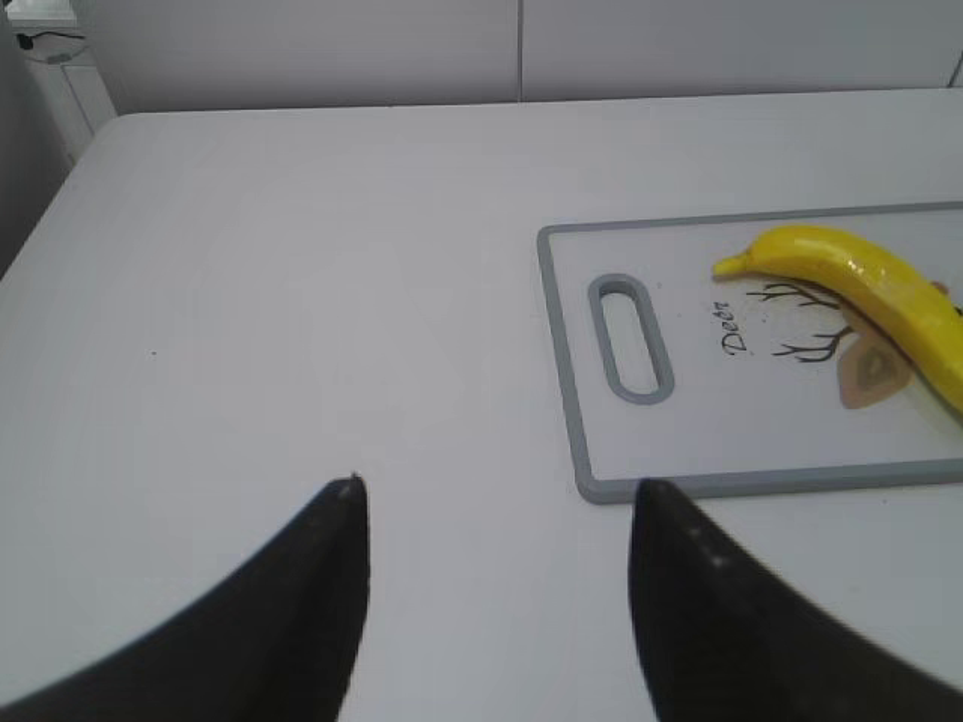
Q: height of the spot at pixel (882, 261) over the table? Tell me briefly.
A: Its height is 3.8 centimeters.
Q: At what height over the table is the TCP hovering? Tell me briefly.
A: The drop is 23.8 centimeters.
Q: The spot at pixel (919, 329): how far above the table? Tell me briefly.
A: Its height is 3.2 centimeters.
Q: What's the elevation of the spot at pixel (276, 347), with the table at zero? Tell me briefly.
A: Its height is 0.0 centimeters.
